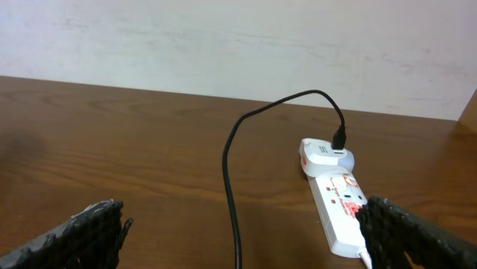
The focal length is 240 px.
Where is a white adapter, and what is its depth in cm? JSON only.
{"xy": [326, 163], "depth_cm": 33.6}
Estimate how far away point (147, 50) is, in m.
0.574
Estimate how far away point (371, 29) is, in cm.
53.1
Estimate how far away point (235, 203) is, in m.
0.324
